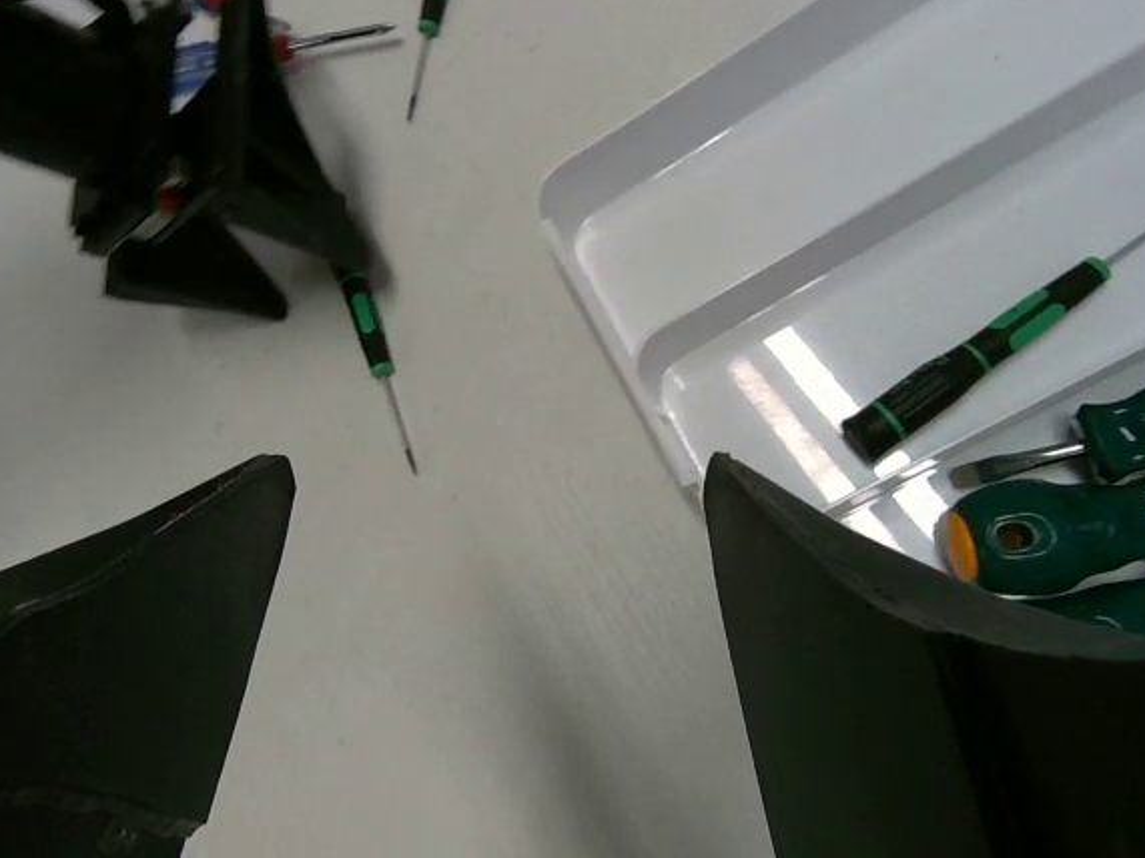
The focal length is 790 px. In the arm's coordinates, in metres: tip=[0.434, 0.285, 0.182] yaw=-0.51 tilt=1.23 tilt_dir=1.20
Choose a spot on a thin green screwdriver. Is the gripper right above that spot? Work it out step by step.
Thin green screwdriver: at (981, 361)
Spot straight below the gripper: (665, 561)
Gap right in the picture ≈ 0.112 m
Gap up in the picture ≈ 0.059 m
Picture right, in the arm's axes = (cos(yaw), sin(yaw)) = (cos(-0.51), sin(-0.51)) = (0.873, -0.488)
Picture up, in the arm's axes = (-sin(yaw), cos(yaw)) = (0.488, 0.873)
Move = gap right * picture right + gap up * picture up = 0.112 * (0.873, -0.488) + 0.059 * (0.488, 0.873) = (0.127, -0.003) m
New position = tip + move = (0.434, 0.285) + (0.127, -0.003) = (0.561, 0.282) m
Distance to move = sqrt(0.127^2 + (-0.003)^2) = 0.127 m
Lined up (within 0.02 m)? 0.127 >= 0.02, so no
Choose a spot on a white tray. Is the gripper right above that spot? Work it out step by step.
White tray: at (831, 197)
Spot straight below the gripper: (665, 561)
Gap right in the picture ≈ 0.073 m
Gap up in the picture ≈ 0.135 m
Picture right, in the arm's axes = (cos(yaw), sin(yaw)) = (cos(-0.51), sin(-0.51)) = (0.873, -0.488)
Picture up, in the arm's axes = (-sin(yaw), cos(yaw)) = (0.488, 0.873)
Move = gap right * picture right + gap up * picture up = 0.073 * (0.873, -0.488) + 0.135 * (0.488, 0.873) = (0.130, 0.082) m
New position = tip + move = (0.434, 0.285) + (0.130, 0.082) = (0.564, 0.367) m
Distance to move = sqrt(0.130^2 + 0.082^2) = 0.154 m
Lined up (within 0.02 m)? 0.154 >= 0.02, so no
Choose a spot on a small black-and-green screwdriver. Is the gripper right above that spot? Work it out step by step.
Small black-and-green screwdriver: at (365, 325)
Spot straight below the gripper: (665, 561)
Gap right in the picture ≈ -0.132 m
Gap up in the picture ≈ 0.108 m
Picture right, in the arm's axes = (cos(yaw), sin(yaw)) = (cos(-0.51), sin(-0.51)) = (0.873, -0.488)
Picture up, in the arm's axes = (-sin(yaw), cos(yaw)) = (0.488, 0.873)
Move = gap right * picture right + gap up * picture up = -0.132 * (0.873, -0.488) + 0.108 * (0.488, 0.873) = (-0.063, 0.159) m
New position = tip + move = (0.434, 0.285) + (-0.063, 0.159) = (0.371, 0.444) m
Distance to move = sqrt((-0.063)^2 + 0.159^2) = 0.171 m
Lined up (within 0.02 m)? 0.171 >= 0.02, so no
